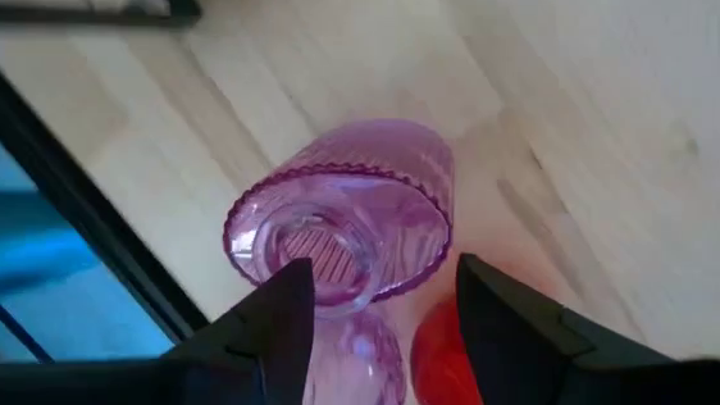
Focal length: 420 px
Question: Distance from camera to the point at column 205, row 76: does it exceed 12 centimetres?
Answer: yep

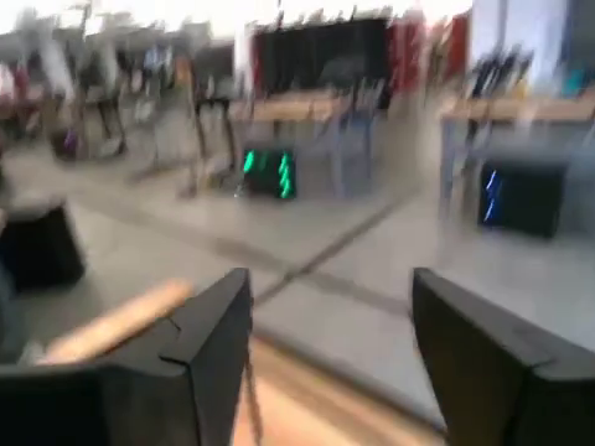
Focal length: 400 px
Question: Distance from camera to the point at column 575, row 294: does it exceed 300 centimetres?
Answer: nope

